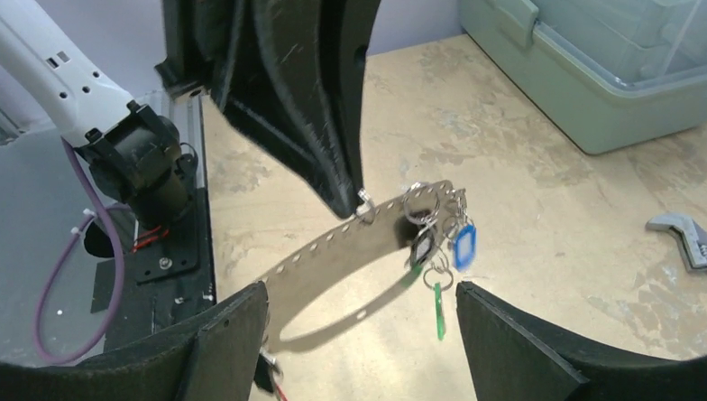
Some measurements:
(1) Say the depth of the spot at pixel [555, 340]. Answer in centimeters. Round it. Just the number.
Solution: 8
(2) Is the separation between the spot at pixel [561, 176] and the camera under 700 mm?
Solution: yes
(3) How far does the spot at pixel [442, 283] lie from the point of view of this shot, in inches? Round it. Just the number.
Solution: 16
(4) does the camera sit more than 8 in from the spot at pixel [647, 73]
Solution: yes
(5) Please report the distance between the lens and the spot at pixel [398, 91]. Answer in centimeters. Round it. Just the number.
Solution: 64
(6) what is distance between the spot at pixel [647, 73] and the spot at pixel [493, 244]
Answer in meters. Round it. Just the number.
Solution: 0.24
